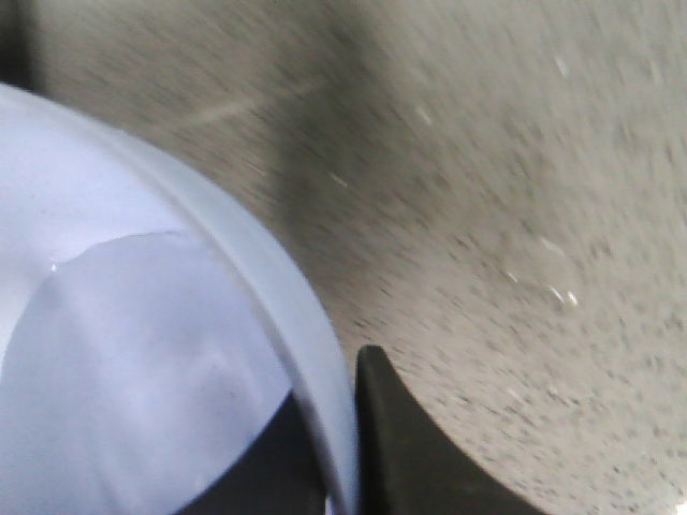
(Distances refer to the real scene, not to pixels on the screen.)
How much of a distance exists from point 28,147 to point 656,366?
20.2 centimetres

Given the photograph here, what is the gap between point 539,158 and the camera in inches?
7.78

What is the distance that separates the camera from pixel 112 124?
259 mm

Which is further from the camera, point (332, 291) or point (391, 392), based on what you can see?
point (332, 291)

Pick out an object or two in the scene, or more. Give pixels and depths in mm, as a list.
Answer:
- light blue bowl [130,355]: 152 mm

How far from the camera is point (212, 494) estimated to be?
0.217 ft

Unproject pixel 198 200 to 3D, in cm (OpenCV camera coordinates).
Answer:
(-2.5, -0.8, 8.8)

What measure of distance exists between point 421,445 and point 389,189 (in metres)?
0.147

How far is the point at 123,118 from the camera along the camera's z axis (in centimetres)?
25.6

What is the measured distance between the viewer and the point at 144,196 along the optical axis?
13.4 cm

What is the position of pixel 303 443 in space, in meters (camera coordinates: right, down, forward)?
(-0.007, 0.029, 0.078)

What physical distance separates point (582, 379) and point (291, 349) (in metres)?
0.139

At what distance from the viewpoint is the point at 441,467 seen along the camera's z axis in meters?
0.071

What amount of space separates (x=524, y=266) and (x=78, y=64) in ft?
0.766

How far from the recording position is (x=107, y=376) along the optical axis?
152mm

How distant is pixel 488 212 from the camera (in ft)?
0.662

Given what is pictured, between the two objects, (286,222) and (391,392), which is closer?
(391,392)

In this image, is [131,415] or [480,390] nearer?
[131,415]
